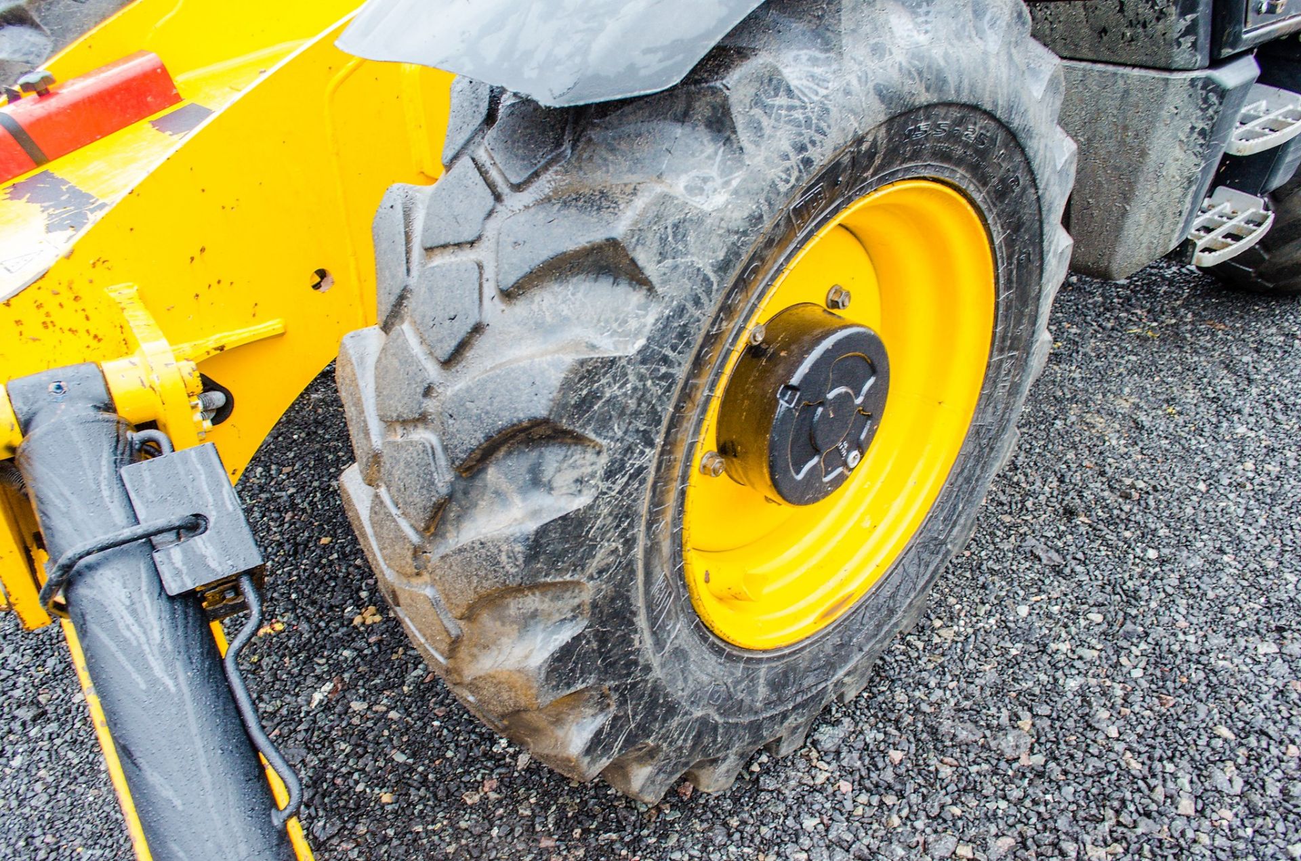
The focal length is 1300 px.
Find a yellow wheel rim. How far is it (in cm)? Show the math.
Location: (909, 449)
Opposite edges: (745, 648), (955, 192)
Size in the image = √((955 - 745)² + (648 - 192)²) = 502 px
True size ≈ 61.0 cm
Depth = focal length × true size / size in the image = 1300 × 61.0 / 502 = 158.0 cm
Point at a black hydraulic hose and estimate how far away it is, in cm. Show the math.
Location: (253, 709)
Opposite edges: (240, 576), (284, 826)
Size in the image = √((284 - 240)² + (826 - 576)²) = 254 px
True size ≈ 21.6 cm
Depth = focal length × true size / size in the image = 1300 × 21.6 / 254 = 110.6 cm
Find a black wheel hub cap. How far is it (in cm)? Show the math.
Location: (804, 404)
Opposite edges: (763, 492), (843, 318)
Size in the image = √((843 - 763)² + (492 - 318)²) = 192 px
True size ≈ 20.9 cm
Depth = focal length × true size / size in the image = 1300 × 20.9 / 192 = 141.5 cm
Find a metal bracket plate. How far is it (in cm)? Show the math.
Location: (204, 501)
Opposite edges: (164, 454), (234, 610)
Size in the image = √((234 - 164)² + (610 - 454)²) = 171 px
True size ≈ 15.1 cm
Depth = focal length × true size / size in the image = 1300 × 15.1 / 171 = 114.8 cm
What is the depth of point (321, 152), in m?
1.440
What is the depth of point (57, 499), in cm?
114.5
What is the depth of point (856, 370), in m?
1.443
